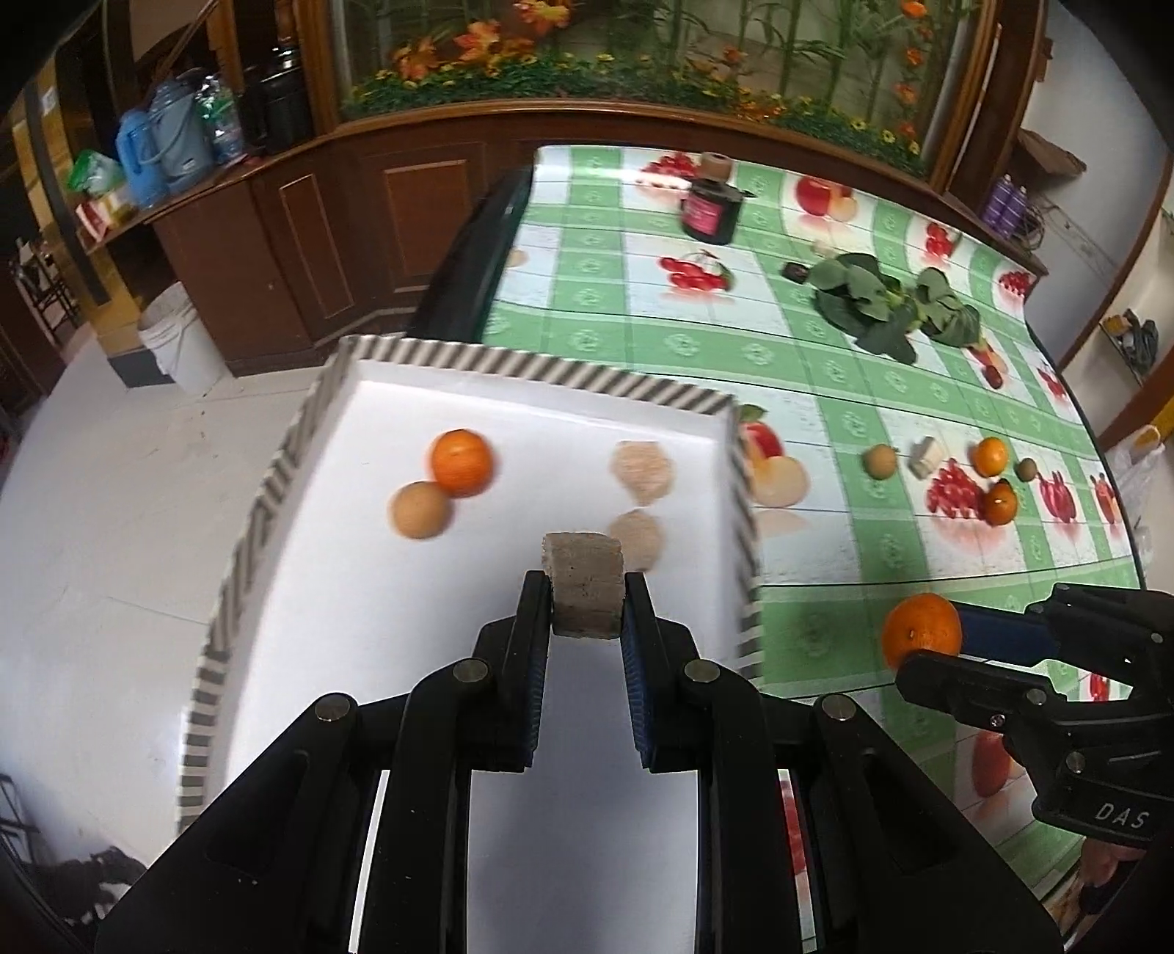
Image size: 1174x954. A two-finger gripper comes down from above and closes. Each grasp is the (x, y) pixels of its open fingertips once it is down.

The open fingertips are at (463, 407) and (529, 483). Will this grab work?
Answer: No

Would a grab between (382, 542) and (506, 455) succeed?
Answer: Yes

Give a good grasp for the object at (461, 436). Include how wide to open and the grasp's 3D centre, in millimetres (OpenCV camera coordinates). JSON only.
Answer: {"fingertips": [[408, 463], [477, 523]], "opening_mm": 50, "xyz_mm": [-69, 6, 214]}

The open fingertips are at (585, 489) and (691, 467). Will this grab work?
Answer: Yes

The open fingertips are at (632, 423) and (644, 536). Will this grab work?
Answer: No

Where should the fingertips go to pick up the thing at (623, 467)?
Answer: [[586, 440], [695, 508]]

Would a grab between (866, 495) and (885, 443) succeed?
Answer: Yes

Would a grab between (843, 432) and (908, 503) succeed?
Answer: Yes

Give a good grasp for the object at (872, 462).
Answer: [[855, 443], [897, 491]]

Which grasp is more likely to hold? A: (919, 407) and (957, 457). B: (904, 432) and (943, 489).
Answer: B

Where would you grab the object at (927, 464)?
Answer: [[903, 448], [939, 476]]

